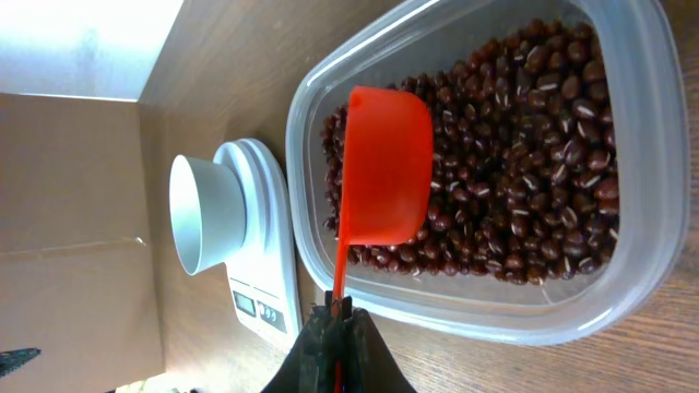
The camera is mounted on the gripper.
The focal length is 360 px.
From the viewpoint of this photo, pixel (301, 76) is 12.8 inches away.
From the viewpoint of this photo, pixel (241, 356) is 19.7 inches away.
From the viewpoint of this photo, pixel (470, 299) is 5.0 inches away.
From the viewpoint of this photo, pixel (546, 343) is 3.8 inches away.
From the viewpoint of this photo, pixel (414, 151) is 4.2 inches away.
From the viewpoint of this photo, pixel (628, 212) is 3.1 inches away.
